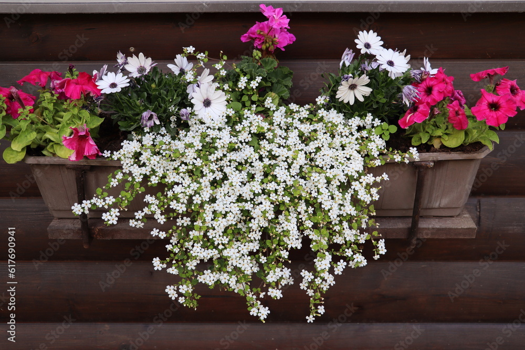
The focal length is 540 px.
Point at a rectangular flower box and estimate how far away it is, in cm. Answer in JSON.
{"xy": [434, 187], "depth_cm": 91.1}
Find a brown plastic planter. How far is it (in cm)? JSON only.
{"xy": [66, 182], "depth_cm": 90.9}
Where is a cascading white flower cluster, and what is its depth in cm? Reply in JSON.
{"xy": [258, 200], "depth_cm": 85.8}
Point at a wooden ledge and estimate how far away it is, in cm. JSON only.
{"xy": [384, 227], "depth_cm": 92.7}
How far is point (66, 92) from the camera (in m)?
0.861
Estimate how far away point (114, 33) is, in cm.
104.2
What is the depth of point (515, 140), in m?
1.084
